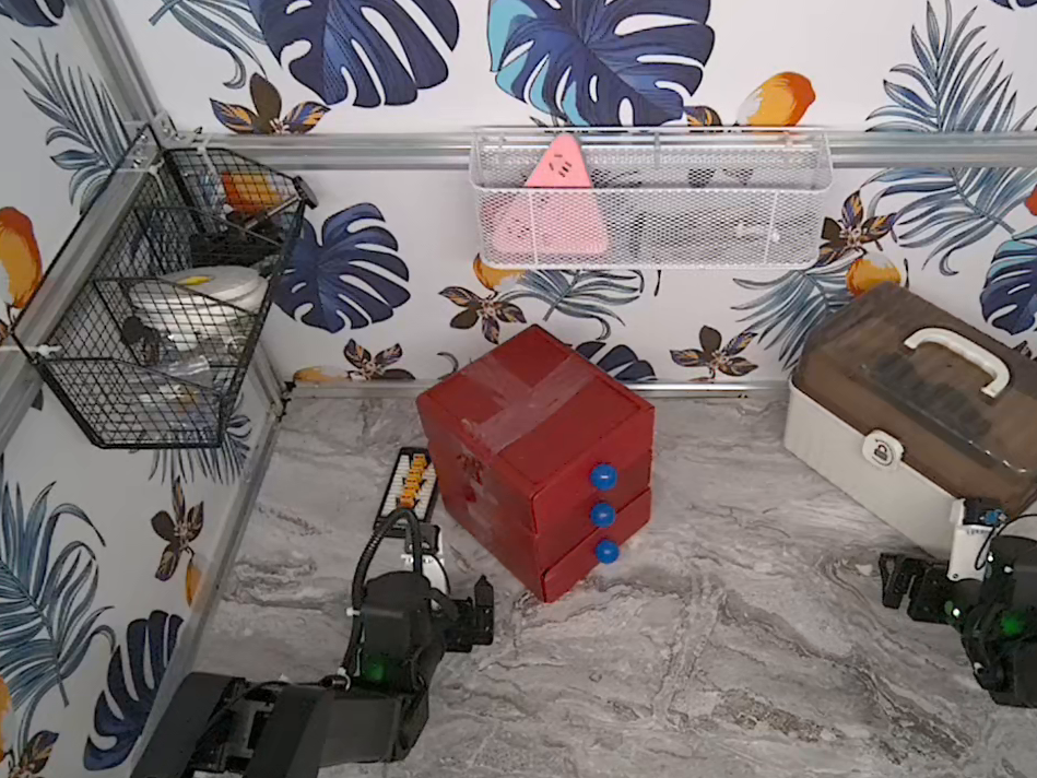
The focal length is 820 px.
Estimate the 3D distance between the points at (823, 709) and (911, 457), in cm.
31.3
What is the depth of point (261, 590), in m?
1.019
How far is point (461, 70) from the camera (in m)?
0.896
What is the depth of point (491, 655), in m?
0.966
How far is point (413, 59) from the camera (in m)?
0.891
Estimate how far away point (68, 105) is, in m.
0.817
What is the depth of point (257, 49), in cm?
88.1
